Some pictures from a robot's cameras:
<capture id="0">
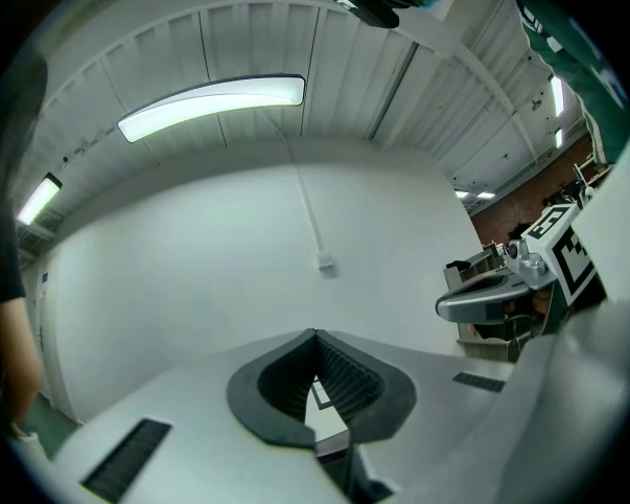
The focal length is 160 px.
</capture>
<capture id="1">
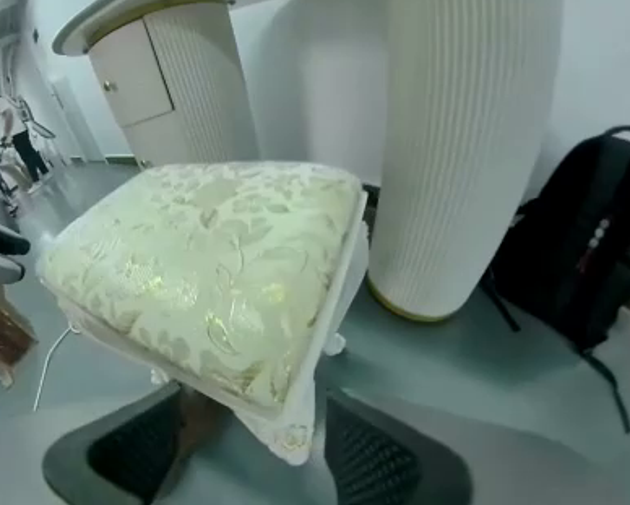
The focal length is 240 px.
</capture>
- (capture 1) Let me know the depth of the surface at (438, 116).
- Approx. 35.1 cm
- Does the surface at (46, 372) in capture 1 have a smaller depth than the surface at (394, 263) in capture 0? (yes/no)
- Yes
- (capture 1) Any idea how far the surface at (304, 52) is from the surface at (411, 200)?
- Approx. 64.7 cm
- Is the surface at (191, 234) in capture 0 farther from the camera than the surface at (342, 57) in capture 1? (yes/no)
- Yes
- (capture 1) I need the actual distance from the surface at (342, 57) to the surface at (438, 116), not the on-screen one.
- Approx. 52.7 cm
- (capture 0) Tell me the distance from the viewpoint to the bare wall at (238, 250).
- Approx. 92.8 cm
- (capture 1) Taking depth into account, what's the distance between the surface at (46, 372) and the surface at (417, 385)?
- Approx. 108.9 cm
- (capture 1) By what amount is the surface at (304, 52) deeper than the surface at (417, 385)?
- Approx. 21.4 cm
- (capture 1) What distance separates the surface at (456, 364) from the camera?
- Approx. 52.9 cm
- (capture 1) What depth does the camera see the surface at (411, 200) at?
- Approx. 46.3 cm
